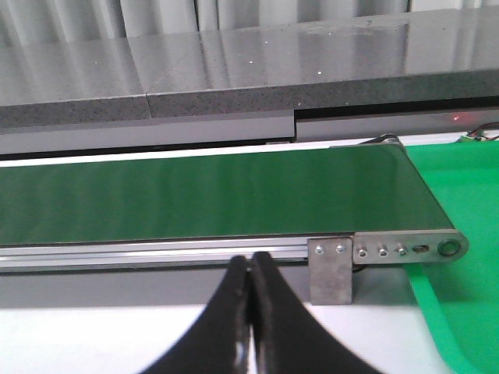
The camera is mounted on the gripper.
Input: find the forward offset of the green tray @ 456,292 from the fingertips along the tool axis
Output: 16.7cm
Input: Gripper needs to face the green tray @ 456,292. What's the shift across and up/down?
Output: 17.2cm to the right; 13.1cm down
